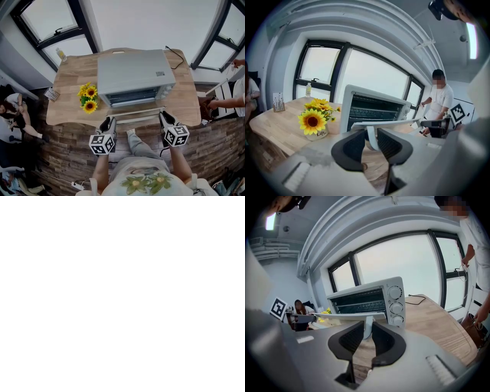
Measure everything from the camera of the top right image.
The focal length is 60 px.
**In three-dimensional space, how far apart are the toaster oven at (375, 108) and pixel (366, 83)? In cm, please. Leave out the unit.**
91.2

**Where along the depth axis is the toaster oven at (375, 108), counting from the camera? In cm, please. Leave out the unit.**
27.6

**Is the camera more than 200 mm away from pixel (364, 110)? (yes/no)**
yes

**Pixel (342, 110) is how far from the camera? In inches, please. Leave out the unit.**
7.7

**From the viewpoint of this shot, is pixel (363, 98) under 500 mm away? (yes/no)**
yes

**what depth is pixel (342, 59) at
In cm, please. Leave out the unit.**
83.1

